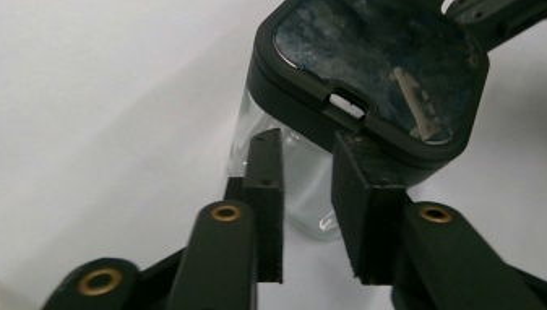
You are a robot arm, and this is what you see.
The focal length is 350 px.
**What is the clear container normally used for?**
It is normally used for storing things.

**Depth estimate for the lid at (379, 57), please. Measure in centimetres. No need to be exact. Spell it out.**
Twelve centimetres

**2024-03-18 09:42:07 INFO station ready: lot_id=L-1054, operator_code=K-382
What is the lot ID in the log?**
L-1054

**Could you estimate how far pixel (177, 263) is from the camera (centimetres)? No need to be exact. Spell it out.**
Seven centimetres

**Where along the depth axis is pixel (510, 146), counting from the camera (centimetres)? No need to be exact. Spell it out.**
Twenty-three centimetres

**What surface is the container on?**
It is on a plain white surface.

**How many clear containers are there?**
Just one.

